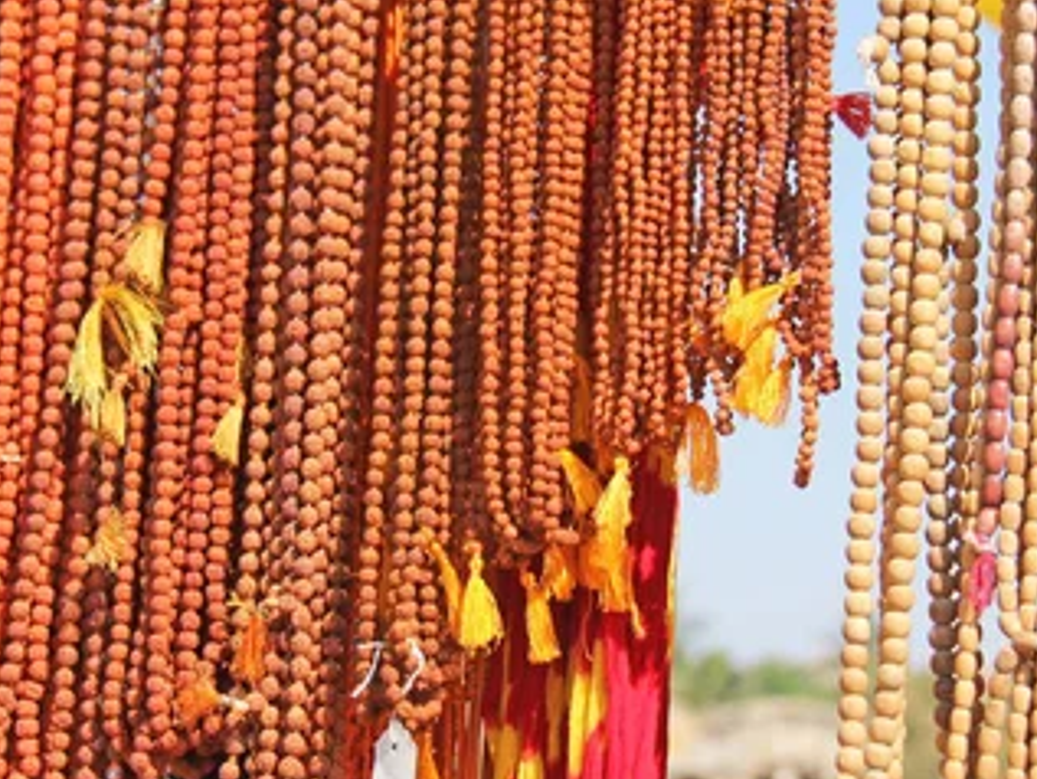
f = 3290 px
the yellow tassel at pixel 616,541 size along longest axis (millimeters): 54
